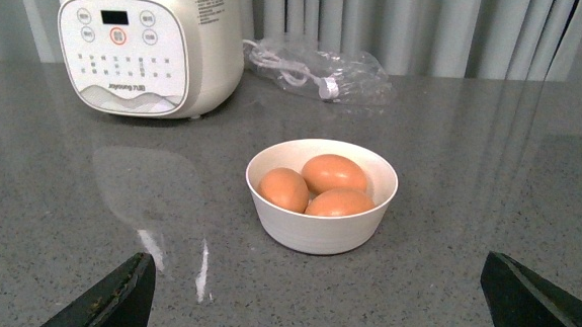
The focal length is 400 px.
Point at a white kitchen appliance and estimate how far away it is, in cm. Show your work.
Position in the image: (150, 22)
Endpoints: (58, 25), (239, 15)
Apparent size = sqrt((239 - 58)^2 + (25 - 15)^2) = 181 px
Actual size: about 20.8 cm
Depth = focal length * actual size / apparent size = 400 * 20.8 / 181 = 46.0 cm
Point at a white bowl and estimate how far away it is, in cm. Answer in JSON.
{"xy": [319, 235], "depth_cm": 28.4}
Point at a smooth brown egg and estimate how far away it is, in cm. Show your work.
Position in the image: (282, 186)
Endpoints: (263, 177), (307, 199)
Apparent size = sqrt((307 - 263)^2 + (199 - 177)^2) = 49 px
Actual size: about 4.0 cm
Depth = focal length * actual size / apparent size = 400 * 4.0 / 49 = 32.7 cm
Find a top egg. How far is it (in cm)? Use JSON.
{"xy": [328, 171], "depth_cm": 34.0}
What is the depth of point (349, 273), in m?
0.289
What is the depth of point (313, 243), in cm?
29.2
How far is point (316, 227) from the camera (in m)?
0.278
